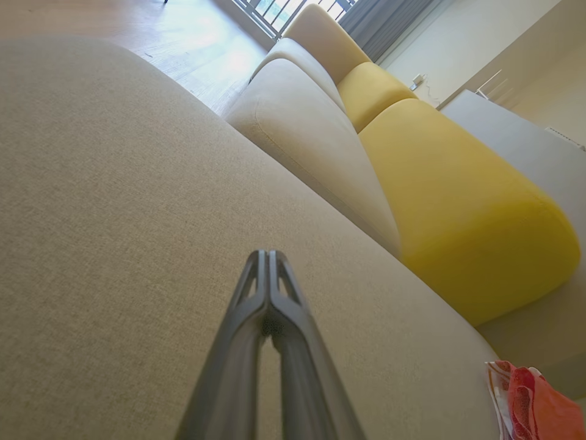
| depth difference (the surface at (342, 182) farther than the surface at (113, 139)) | 20.6 inches. |
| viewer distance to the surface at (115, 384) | 5.5 inches. |
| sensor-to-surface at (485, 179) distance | 34.5 inches. |
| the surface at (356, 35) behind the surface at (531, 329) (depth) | 100.4 inches. |
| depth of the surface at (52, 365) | 5.0 inches. |
